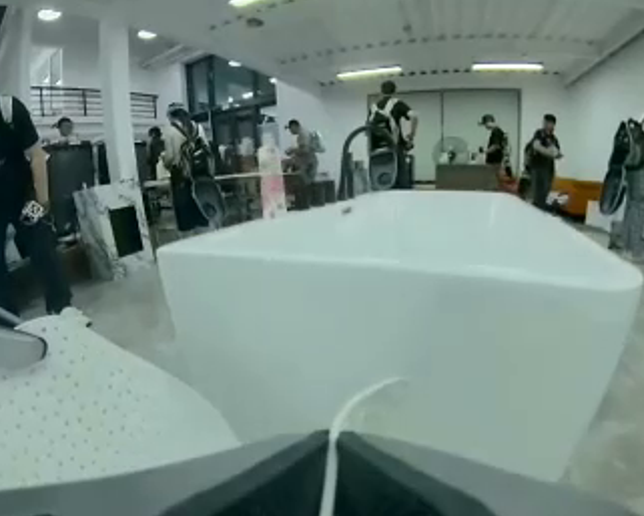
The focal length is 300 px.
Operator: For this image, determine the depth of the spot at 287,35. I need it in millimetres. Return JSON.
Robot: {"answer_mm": 4188}
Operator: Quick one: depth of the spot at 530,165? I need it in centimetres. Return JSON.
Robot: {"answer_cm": 384.5}
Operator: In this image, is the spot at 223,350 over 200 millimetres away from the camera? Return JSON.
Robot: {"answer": true}
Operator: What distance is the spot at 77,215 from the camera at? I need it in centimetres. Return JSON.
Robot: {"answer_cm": 243.9}
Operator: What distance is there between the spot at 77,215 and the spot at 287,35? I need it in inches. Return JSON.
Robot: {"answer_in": 154.0}
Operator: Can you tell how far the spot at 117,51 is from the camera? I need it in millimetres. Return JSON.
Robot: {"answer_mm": 2598}
